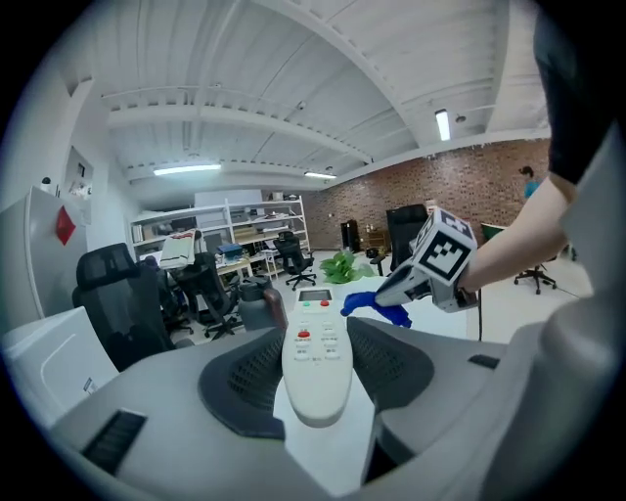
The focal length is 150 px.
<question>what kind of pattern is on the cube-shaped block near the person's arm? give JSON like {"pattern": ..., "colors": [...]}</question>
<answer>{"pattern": "square fiducial marker", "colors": ["black", "white"]}</answer>
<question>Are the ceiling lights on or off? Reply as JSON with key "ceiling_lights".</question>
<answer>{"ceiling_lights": "on"}</answer>
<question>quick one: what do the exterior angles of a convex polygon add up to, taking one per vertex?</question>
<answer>They always add up to 360 degrees.</answer>
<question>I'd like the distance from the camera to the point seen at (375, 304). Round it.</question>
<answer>1 ft</answer>
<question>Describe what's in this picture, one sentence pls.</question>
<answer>A fisheye view from a gripper holding a pale remote-like device with red buttons, with a person's arm and another blue-tipped gripper beside it, in an office with black chairs, white shelves and a brick wall.</answer>
